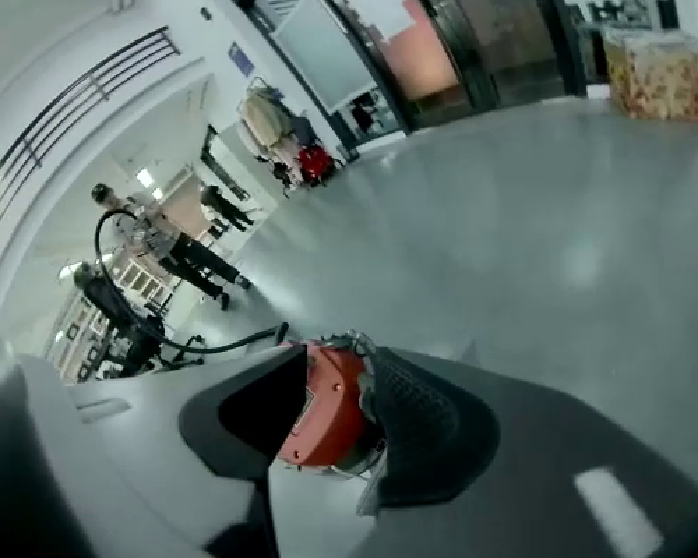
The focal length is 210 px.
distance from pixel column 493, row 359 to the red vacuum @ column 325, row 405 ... 500 mm
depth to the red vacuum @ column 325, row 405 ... 279 mm
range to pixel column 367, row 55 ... 1263 mm
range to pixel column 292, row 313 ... 1202 mm
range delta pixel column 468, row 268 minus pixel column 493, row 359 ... 212 mm
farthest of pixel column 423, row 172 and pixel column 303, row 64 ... Pixel column 303, row 64
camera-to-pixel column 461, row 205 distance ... 929 mm
